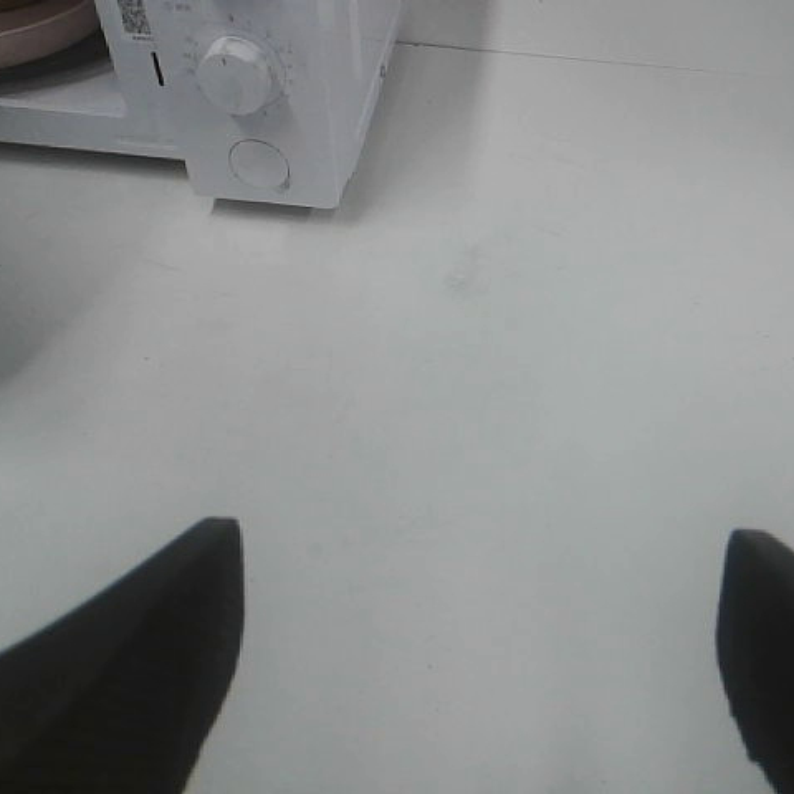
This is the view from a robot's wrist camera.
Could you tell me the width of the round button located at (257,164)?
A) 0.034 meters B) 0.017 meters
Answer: A
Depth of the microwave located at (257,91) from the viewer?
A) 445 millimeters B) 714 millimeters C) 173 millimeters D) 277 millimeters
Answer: A
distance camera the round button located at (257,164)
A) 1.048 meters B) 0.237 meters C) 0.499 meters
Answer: C
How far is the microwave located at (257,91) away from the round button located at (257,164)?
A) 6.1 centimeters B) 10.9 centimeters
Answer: A
